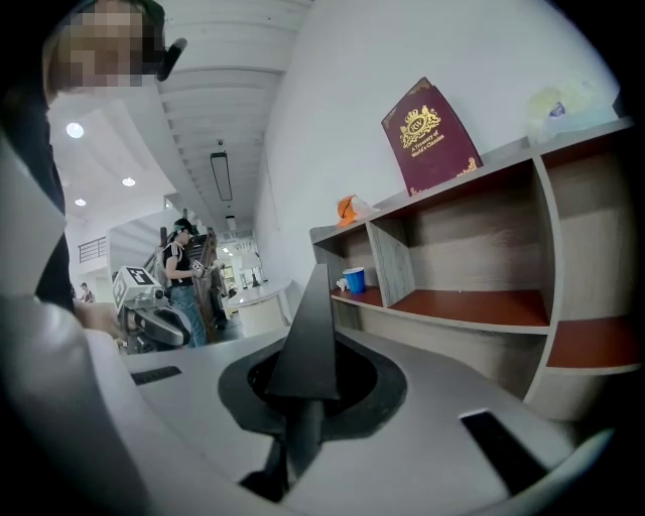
Question: Please report the distance between the lens and point <445, 285>.
Answer: About 29.9 cm

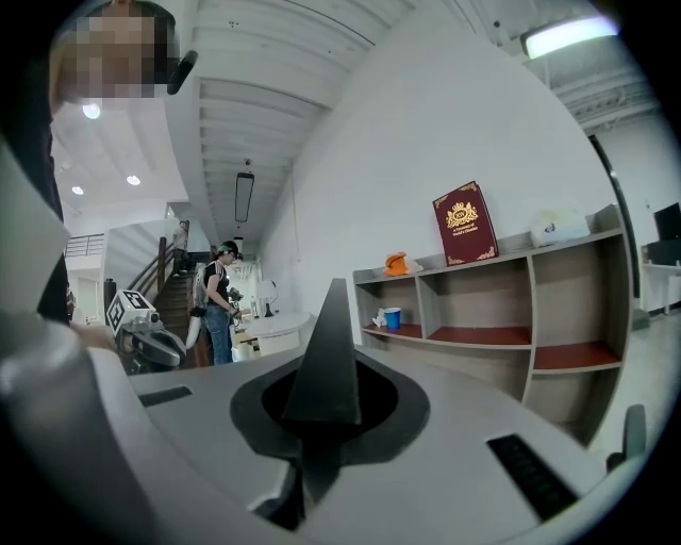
Question: Please report the distance between the lens and point <288, 161>.
Answer: About 183.3 cm

